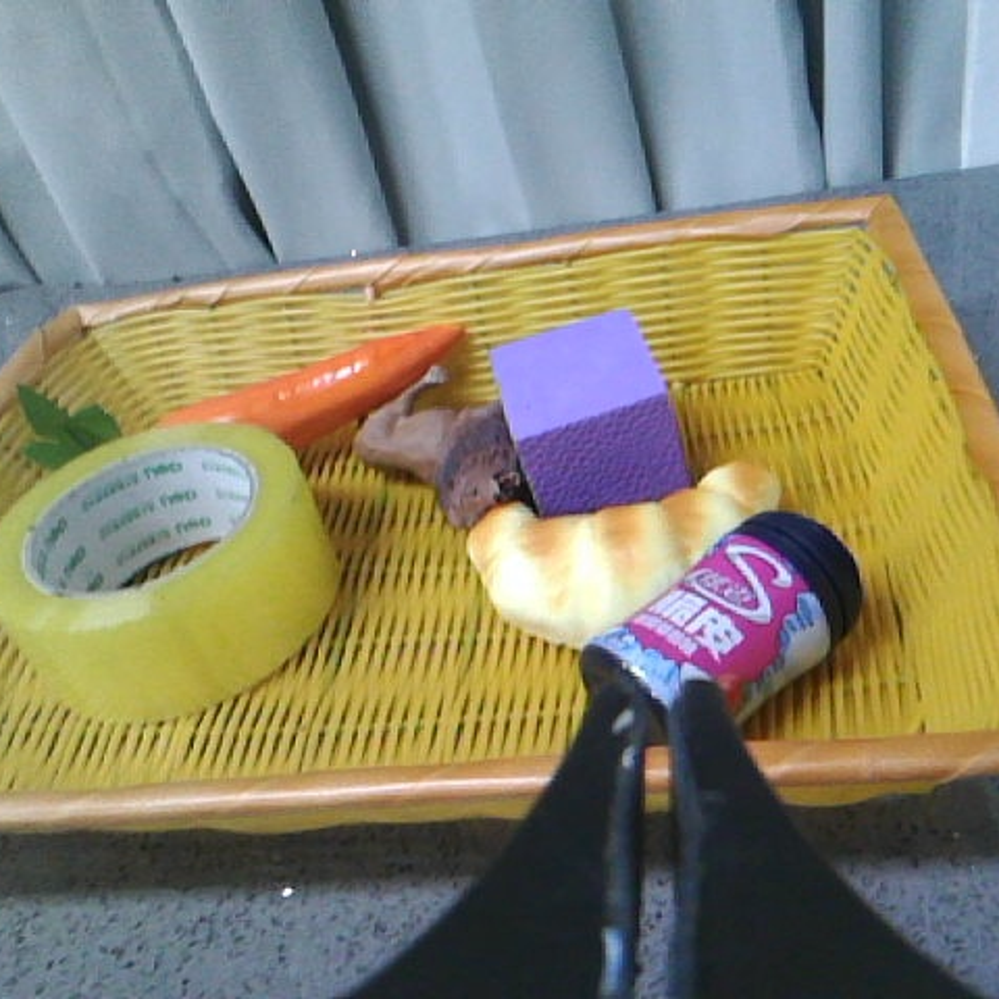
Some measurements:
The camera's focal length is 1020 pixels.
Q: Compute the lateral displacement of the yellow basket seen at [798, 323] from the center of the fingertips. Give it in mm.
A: right 74
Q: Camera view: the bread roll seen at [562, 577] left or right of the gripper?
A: left
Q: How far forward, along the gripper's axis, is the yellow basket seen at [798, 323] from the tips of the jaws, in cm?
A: 35.0
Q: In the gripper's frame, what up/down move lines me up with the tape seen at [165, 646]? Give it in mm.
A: down 101
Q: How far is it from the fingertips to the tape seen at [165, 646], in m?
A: 0.275
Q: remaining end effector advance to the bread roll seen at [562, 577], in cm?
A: 20.7
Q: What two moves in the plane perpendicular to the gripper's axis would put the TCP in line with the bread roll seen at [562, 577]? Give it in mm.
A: left 24, then down 79
